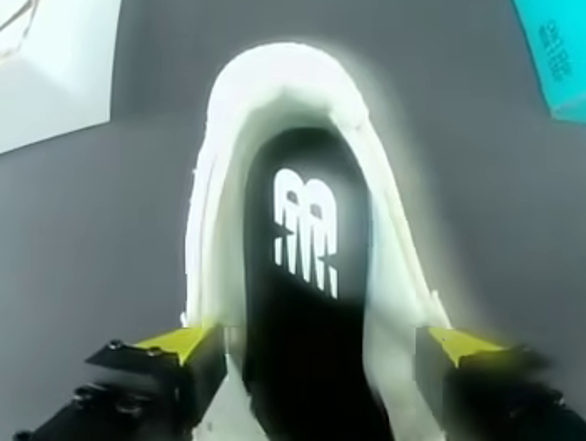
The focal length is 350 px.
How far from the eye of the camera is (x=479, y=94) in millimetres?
210

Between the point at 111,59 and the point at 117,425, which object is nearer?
the point at 117,425

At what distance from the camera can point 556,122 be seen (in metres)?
0.210

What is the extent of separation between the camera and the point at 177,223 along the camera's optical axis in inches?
8.08

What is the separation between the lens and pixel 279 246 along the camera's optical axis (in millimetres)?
159

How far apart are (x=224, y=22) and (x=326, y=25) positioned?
70 mm

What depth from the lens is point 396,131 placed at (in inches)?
8.21

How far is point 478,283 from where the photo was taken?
0.203 meters

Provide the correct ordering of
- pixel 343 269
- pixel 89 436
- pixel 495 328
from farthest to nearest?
1. pixel 495 328
2. pixel 343 269
3. pixel 89 436

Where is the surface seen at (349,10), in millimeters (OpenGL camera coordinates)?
(37, 146, -214)

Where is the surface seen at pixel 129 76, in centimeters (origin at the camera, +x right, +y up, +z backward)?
(-11.5, 9.7, -21.1)

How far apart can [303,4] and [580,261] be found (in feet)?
0.931

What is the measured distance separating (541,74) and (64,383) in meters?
0.429

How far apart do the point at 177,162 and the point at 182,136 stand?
17 millimetres

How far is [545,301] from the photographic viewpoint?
0.663ft

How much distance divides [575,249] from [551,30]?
167mm

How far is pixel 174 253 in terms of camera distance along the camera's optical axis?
0.204 m

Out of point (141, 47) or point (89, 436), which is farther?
point (141, 47)

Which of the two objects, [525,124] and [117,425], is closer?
[117,425]

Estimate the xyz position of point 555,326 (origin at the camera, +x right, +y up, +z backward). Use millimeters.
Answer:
(192, -84, -201)

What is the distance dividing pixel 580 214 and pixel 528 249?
2.47 inches

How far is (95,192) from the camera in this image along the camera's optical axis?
20.6cm

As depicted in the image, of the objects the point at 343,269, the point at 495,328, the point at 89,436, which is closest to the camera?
the point at 89,436
